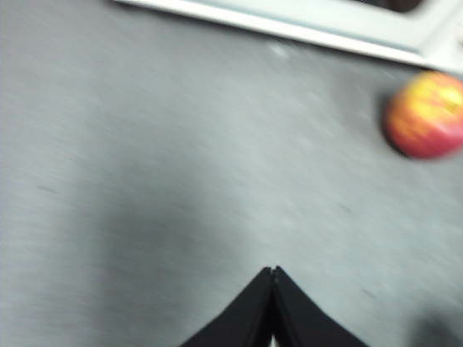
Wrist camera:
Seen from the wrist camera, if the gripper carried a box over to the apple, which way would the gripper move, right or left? Right.
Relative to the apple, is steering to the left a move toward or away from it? Away from.
